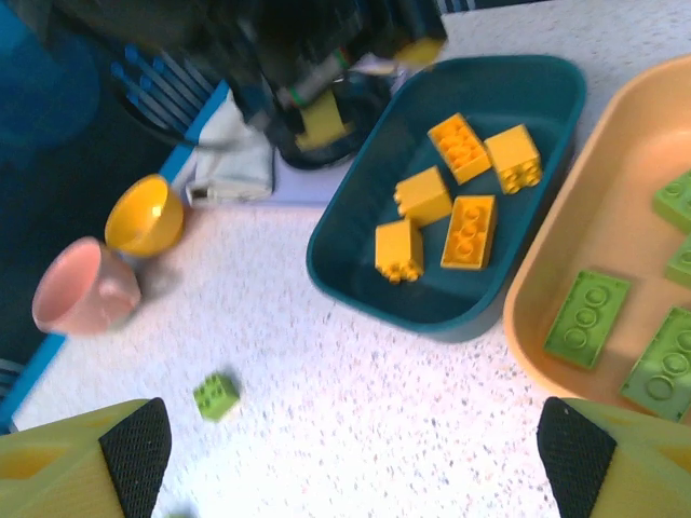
### Relative to the photo, should the green brick at pixel (586, 317) be pushed down or up so it arrives at the teal tray at pixel (500, 92)?
up

### Would the teal tray at pixel (500, 92) need to move right to be level horizontally with the gripper, the gripper staying put?
no

### which way from the green brick at pixel (586, 317) is the gripper in the image, left or right?
left

### The teal tray at pixel (500, 92) is where the light green lego at pixel (217, 396) has to end up. Which way does it move, left or right?
right

### To land on the teal tray at pixel (500, 92), should the light green lego at pixel (217, 396) move up or down on screen?
up

### To line the gripper up with the adjoining orange-tan tray at pixel (603, 227) along the image's horizontal axis, should it move left or right?
right

